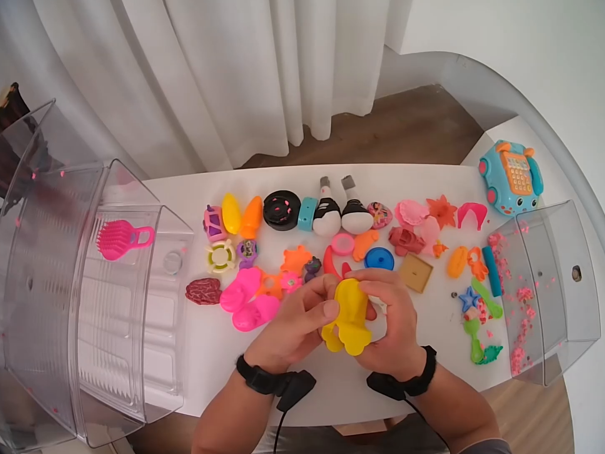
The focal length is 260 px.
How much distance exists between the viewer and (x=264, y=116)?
772mm

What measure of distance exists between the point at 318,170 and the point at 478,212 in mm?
334

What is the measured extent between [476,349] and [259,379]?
372 mm

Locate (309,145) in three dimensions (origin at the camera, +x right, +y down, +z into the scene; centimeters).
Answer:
(3.5, -42.9, 130.9)

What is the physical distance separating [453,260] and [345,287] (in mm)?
249

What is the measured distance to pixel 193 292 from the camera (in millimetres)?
406

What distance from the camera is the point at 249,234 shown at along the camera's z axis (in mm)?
432

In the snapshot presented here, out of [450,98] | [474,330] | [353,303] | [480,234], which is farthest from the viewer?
[450,98]

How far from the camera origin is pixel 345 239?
0.420 m

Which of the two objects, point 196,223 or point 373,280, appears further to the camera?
point 196,223

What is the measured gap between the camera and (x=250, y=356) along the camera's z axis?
305mm

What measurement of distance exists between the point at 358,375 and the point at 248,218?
0.313 meters

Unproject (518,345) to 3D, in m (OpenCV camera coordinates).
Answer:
(0.419, 0.240, 0.327)

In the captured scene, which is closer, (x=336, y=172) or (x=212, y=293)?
(x=212, y=293)

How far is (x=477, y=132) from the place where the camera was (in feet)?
4.255

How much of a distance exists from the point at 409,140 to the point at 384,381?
1.317 m

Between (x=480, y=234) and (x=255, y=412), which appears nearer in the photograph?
(x=255, y=412)

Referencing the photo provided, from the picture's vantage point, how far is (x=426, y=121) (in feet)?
4.322

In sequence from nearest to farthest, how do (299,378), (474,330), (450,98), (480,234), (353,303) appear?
(353,303) → (299,378) → (474,330) → (480,234) → (450,98)

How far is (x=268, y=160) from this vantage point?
1.189 m

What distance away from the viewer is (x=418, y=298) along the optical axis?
386mm

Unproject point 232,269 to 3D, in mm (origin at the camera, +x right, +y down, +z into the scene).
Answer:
(-118, 72, 417)

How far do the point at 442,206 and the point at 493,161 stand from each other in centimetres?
16.8
